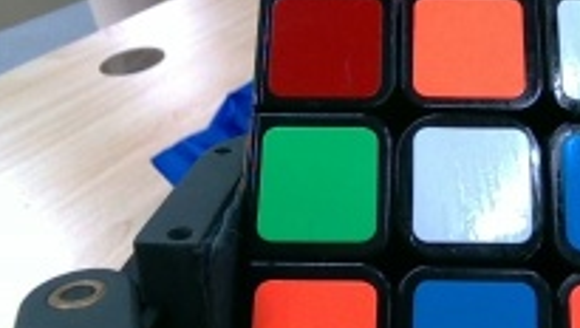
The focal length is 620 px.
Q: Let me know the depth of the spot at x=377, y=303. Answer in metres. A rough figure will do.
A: 0.08 m
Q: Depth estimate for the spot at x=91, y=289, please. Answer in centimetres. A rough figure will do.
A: 8 cm
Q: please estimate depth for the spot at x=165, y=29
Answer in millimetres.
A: 542 mm
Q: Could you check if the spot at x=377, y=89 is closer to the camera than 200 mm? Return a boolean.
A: true
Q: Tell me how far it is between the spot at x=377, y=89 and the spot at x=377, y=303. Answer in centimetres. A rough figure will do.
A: 3 cm
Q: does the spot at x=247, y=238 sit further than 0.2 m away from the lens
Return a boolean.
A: false
